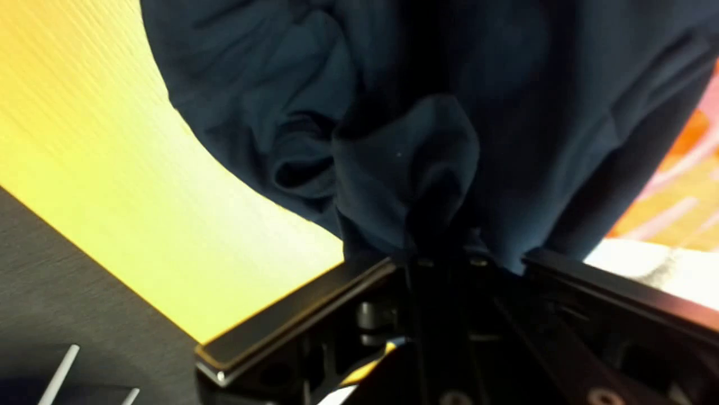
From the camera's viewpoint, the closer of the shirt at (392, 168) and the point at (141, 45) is the shirt at (392, 168).
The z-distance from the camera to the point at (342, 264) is 12.3 cm.
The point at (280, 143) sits 22.1 cm from the camera.
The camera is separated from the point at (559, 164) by 16.9 cm.
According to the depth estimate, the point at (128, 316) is 148.1 cm from the camera.
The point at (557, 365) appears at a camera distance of 7.8 cm.
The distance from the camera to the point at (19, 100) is 24.1 cm.
